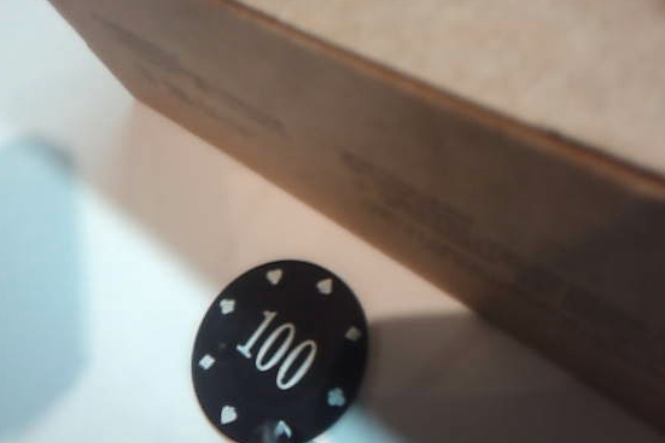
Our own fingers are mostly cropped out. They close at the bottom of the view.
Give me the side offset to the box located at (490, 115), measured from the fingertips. Right: 2.3 cm
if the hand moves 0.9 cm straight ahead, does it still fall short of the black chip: Yes
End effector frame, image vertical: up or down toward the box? Up
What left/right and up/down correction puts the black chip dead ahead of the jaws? Right: 0.0 cm and up: 0.3 cm
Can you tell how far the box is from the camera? 4.5 cm
